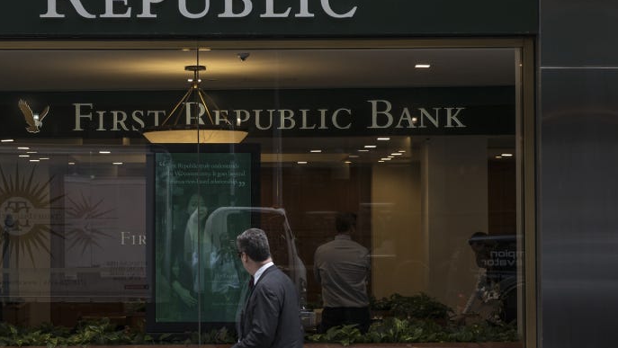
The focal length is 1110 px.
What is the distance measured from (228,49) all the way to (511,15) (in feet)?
6.93

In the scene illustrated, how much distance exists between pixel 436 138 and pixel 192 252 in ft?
6.99

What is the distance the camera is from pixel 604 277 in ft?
26.9

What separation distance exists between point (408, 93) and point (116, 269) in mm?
2661

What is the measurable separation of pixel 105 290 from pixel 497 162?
318 centimetres

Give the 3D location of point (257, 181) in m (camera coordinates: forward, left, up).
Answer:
(8.62, 0.40, -0.06)

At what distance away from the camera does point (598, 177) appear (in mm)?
8263

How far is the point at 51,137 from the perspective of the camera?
8.56m

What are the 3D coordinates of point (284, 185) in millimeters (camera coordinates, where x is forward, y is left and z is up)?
(8654, 189, -91)

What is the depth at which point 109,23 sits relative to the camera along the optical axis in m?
8.18

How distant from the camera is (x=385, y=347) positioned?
8.57 m

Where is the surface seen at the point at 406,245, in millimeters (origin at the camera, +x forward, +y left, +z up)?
(8770, -758, -557)

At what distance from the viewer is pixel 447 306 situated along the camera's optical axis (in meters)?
8.75

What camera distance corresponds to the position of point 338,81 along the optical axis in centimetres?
869

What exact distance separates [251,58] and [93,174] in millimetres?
1516

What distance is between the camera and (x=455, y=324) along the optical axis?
8.70 metres

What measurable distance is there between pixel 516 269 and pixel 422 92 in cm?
155

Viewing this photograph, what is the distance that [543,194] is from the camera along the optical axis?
8.25m
